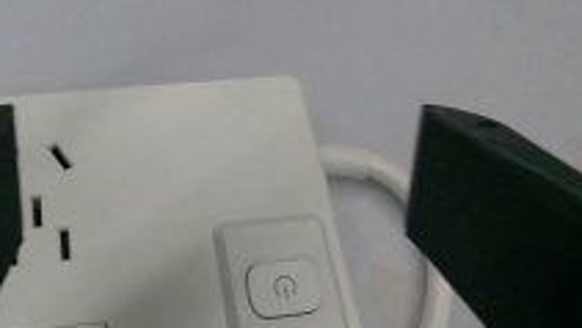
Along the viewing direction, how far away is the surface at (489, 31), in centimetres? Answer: 23.0 cm.
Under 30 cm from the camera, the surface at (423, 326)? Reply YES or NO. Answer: YES.
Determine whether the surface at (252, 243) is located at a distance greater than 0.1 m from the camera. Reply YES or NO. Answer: YES.
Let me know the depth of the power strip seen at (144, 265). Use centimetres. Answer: 14.4 cm.
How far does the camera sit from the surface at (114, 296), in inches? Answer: 5.5 in.
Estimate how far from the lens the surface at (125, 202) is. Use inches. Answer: 5.9 in.
